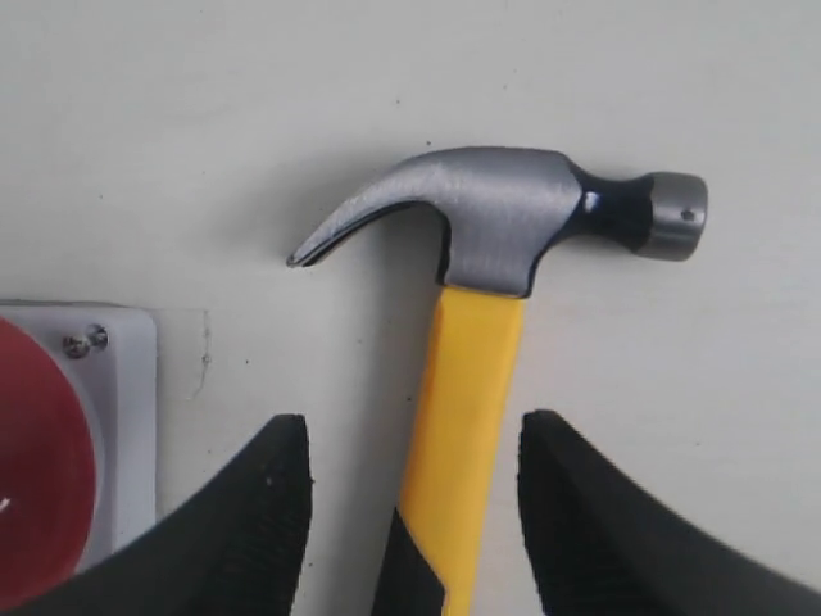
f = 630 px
Q: What advance is still needed to bring the fingertips level with the yellow handle at [468, 386]?
A: 5.2 centimetres
Q: Work out how far left or right the red button at [39, 438] is from the claw.
A: 9.7 centimetres left
Q: Suppose you drive the end effector forward by 2.1 centimetres. Would you still come up short of the red button at [39, 438]? Reply YES or NO.
A: YES
Q: What left-right shift would put the TCP in line with the yellow handle at [468, 386]?
A: 1.6 centimetres right
